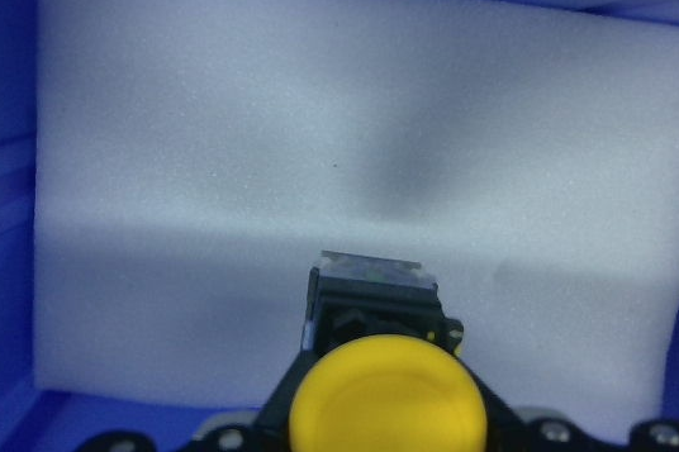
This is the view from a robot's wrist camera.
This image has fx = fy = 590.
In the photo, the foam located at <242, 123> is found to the left of the gripper.
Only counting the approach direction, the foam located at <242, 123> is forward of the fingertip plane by 7.1 centimetres.
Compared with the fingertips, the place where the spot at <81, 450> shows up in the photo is lower.
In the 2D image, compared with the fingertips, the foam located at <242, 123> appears higher.
